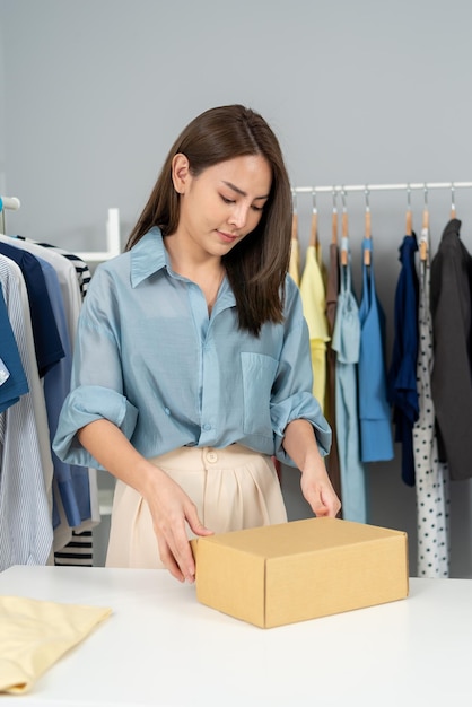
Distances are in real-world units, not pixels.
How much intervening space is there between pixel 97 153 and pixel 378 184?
102 centimetres

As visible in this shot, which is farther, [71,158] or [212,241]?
[71,158]

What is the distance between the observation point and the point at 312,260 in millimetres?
2957

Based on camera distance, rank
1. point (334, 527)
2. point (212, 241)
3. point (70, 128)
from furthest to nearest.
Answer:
point (70, 128) → point (212, 241) → point (334, 527)

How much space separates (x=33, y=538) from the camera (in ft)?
6.89

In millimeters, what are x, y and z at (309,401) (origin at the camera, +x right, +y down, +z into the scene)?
(133, 86, 1676)

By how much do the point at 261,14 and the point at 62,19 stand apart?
2.37 ft

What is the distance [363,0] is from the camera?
126 inches

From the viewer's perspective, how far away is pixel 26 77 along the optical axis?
134 inches

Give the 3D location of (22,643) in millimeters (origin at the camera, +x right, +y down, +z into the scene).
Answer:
(-232, 315, 1015)

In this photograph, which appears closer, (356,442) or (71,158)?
(356,442)

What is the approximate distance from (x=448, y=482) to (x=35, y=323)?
1.56 m

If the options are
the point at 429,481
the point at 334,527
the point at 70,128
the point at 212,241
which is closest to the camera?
the point at 334,527

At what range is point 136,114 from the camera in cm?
336

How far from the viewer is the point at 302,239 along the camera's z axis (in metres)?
3.27

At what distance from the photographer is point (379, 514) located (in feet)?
10.6

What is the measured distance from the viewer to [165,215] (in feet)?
5.44

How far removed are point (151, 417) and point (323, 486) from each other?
11.9 inches

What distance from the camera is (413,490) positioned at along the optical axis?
10.6ft

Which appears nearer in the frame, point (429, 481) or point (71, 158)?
point (429, 481)

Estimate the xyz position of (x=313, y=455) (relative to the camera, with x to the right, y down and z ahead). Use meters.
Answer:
(0.13, 0.17, 1.54)

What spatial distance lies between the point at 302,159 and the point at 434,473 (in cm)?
118

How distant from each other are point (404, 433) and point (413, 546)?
21.7 inches
